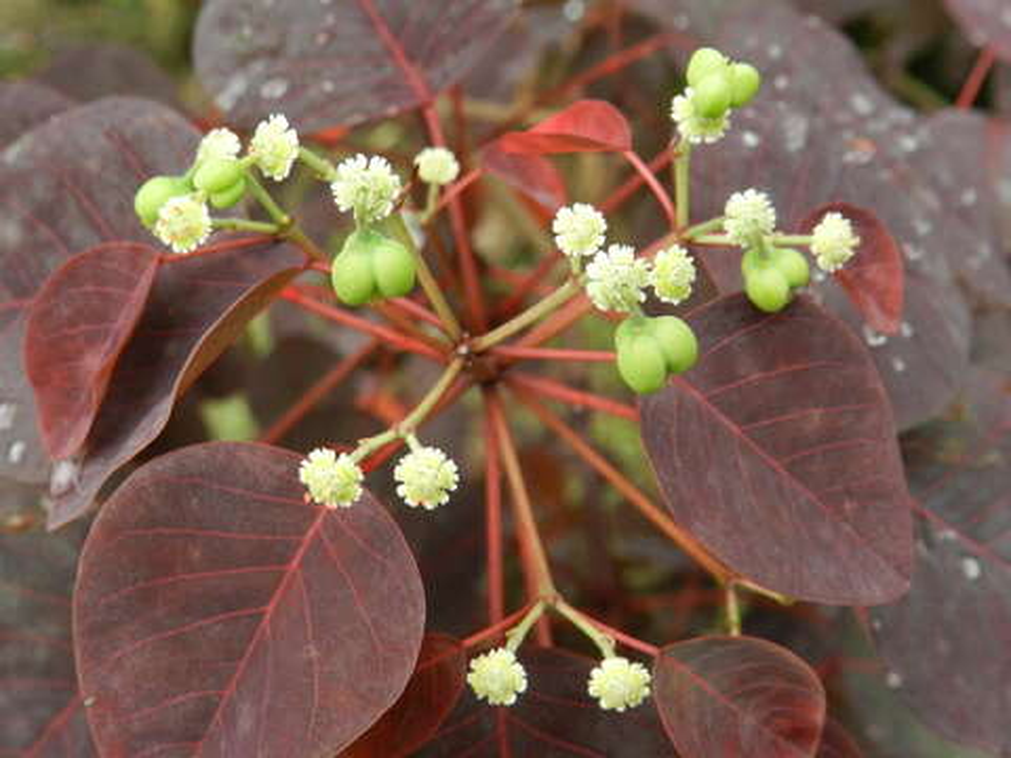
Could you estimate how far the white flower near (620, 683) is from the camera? Approx. 211 millimeters
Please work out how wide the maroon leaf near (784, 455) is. Approx. 30 millimeters
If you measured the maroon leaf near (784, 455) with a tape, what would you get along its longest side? Approx. 42 millimeters
